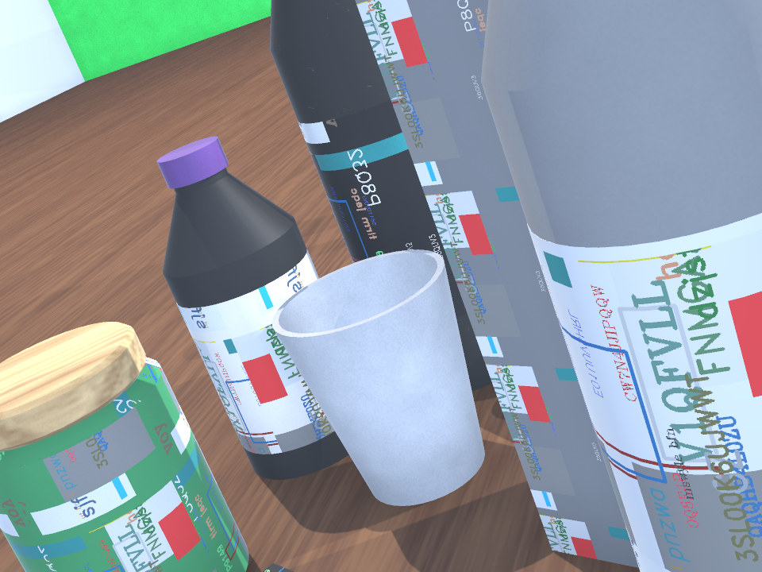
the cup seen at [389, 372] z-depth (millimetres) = 405
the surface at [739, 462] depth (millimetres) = 224
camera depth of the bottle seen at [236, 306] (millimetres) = 464
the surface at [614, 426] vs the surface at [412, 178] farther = surface at [412, 178]
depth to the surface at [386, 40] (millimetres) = 307
